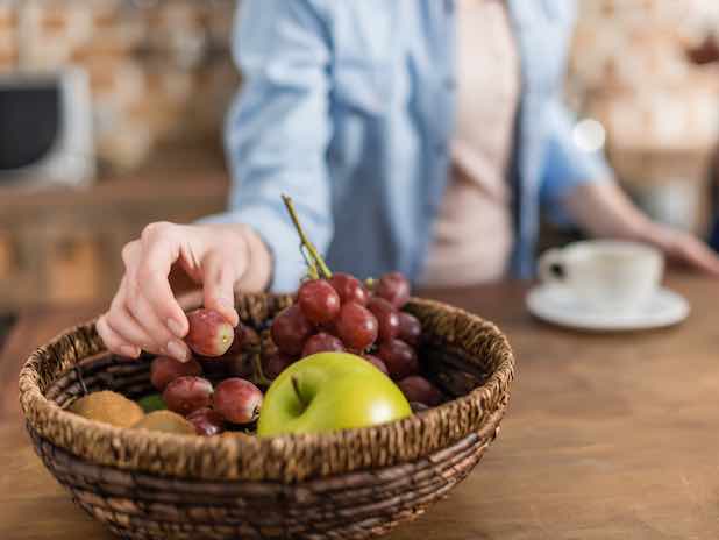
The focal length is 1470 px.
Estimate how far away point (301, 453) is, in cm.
76.4
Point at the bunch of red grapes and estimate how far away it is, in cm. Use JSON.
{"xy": [293, 342], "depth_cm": 92.4}
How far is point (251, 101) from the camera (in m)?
1.321
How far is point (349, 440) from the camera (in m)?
0.769
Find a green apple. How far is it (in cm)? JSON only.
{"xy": [329, 397], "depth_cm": 81.1}
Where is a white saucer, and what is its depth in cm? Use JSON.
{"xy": [605, 321], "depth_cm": 119.9}
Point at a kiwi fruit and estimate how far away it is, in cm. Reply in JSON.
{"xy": [107, 409], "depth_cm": 87.0}
